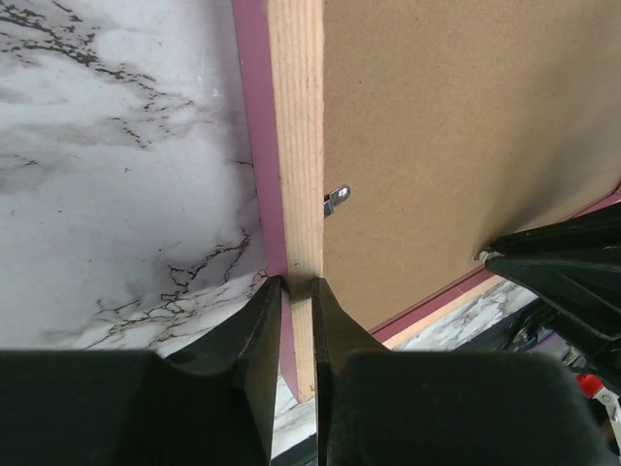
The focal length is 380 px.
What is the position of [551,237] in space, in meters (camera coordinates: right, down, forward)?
(0.142, 0.000, 0.226)

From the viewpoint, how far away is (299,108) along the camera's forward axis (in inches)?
3.95

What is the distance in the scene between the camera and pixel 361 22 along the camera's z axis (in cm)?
11.1

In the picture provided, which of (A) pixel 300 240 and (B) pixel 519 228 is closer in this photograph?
(A) pixel 300 240

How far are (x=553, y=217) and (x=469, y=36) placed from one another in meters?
0.208

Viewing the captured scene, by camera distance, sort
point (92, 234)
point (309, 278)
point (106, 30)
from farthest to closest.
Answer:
1. point (309, 278)
2. point (92, 234)
3. point (106, 30)

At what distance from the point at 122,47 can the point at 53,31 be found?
13mm

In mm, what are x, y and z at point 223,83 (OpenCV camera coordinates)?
(-25, -43, 105)

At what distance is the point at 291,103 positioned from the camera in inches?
3.87

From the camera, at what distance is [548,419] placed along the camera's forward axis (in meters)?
0.030

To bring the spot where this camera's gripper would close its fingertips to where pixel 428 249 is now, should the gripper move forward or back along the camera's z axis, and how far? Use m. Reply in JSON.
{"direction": "forward", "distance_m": 0.059}

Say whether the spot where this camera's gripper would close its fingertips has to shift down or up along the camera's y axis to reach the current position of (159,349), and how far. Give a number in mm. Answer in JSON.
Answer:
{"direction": "down", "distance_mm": 27}

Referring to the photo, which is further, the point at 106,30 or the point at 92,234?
the point at 92,234

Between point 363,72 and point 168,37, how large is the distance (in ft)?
0.195

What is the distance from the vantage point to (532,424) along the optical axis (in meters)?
0.030

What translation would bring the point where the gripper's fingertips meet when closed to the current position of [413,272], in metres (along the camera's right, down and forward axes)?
(0.063, 0.001, 0.065)

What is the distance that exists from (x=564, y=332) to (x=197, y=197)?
1.637ft

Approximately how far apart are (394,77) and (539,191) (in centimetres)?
17.0

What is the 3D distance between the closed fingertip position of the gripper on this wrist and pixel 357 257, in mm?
39

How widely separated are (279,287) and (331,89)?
68 millimetres

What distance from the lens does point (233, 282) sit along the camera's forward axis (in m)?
0.154

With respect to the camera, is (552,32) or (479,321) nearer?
(552,32)

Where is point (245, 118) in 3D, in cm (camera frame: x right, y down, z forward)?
(-2.1, -3.6, 11.5)

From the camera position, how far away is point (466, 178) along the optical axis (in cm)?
18.9

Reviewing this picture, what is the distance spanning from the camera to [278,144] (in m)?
0.103

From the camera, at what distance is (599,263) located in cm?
19.3

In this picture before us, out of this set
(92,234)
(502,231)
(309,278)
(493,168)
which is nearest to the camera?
(92,234)
